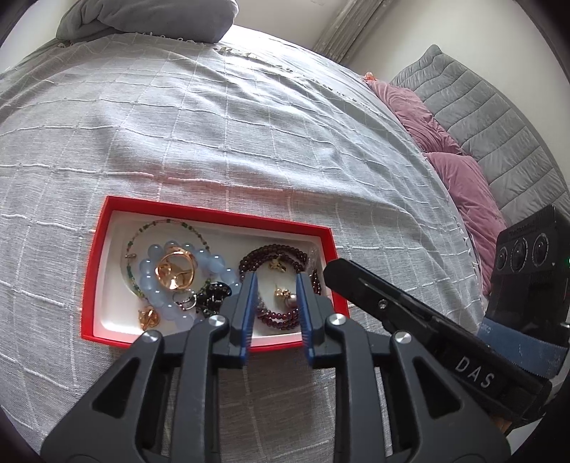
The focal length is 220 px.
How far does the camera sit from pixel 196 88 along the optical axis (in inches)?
12.01

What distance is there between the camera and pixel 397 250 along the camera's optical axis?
0.30m

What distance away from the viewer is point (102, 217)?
10.6 centimetres

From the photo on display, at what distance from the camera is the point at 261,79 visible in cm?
42.7

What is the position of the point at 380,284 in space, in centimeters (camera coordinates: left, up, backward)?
(-5.3, -3.1, -10.0)

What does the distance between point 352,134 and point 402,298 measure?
0.48 meters

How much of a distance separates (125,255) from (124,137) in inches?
6.48

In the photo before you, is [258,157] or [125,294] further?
[258,157]

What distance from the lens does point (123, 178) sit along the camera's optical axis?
7.06 inches

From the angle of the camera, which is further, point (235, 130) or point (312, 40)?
point (312, 40)

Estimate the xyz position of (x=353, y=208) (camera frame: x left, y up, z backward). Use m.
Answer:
(-0.110, 0.022, -0.294)

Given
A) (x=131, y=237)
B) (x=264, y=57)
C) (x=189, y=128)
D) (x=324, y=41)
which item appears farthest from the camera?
(x=324, y=41)

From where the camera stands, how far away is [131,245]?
4.78 inches

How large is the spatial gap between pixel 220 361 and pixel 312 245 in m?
0.13

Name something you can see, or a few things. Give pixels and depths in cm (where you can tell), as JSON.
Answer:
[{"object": "pale blue bead bracelet", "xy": [214, 259]}, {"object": "grey checked bedspread", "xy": [221, 135], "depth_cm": 26.8}, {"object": "grey quilted headboard", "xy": [499, 121]}, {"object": "small gold charm", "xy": [148, 317], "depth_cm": 10.8}, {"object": "dark garnet bead strand", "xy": [274, 251]}, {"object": "thin green-beaded strand", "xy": [167, 224]}]

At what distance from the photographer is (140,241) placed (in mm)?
125

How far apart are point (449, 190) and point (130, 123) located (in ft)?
3.22

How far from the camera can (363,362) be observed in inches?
2.15
